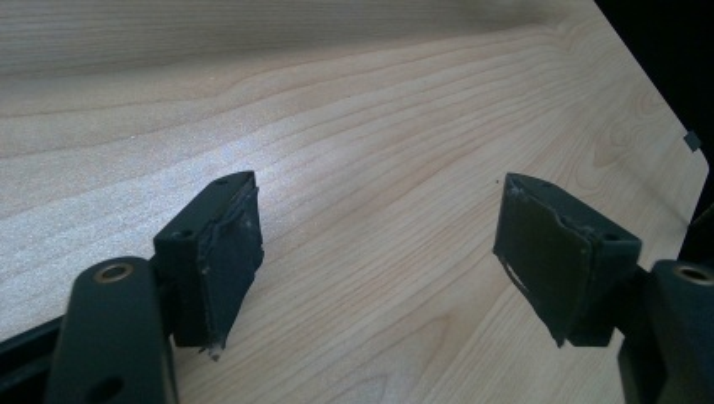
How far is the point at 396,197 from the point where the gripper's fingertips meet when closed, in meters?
0.054

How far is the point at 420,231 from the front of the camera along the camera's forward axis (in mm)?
165

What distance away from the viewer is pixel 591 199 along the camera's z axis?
26.1cm

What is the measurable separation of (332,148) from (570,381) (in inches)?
6.30

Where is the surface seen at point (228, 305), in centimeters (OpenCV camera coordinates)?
(-2.9, 2.3, 8.2)

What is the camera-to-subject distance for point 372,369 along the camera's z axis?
12.8cm

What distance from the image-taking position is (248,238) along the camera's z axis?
9.4cm

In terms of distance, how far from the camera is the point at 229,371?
10.6 centimetres

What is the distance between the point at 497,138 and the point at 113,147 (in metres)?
0.202

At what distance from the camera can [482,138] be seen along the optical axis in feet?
0.720

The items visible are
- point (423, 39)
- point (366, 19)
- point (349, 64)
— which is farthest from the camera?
point (423, 39)

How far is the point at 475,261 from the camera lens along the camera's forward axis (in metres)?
0.175

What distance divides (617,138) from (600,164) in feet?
0.213

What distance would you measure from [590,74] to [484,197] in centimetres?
26.6

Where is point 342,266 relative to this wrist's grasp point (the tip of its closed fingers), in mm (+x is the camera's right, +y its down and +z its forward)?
(-15, 18, 26)

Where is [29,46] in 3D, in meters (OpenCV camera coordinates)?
(-0.101, -0.048, 0.112)

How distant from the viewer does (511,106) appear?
25.2 cm

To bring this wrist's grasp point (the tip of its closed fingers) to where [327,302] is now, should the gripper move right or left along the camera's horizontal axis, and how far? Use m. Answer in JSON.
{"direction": "left", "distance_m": 0.021}

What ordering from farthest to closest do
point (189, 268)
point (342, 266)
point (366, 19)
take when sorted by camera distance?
point (366, 19)
point (342, 266)
point (189, 268)

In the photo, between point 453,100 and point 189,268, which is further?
point 453,100

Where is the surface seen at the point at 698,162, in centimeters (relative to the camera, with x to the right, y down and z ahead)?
(41.3, -4.7, 43.6)

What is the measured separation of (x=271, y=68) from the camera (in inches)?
6.22

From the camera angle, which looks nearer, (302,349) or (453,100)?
(302,349)

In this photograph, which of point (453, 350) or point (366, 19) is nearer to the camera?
point (453, 350)

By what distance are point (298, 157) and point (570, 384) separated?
16.8 cm

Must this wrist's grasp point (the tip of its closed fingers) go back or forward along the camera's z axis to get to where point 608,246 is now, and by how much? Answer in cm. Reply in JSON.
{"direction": "back", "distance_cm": 4.2}

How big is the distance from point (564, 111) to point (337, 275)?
0.852ft
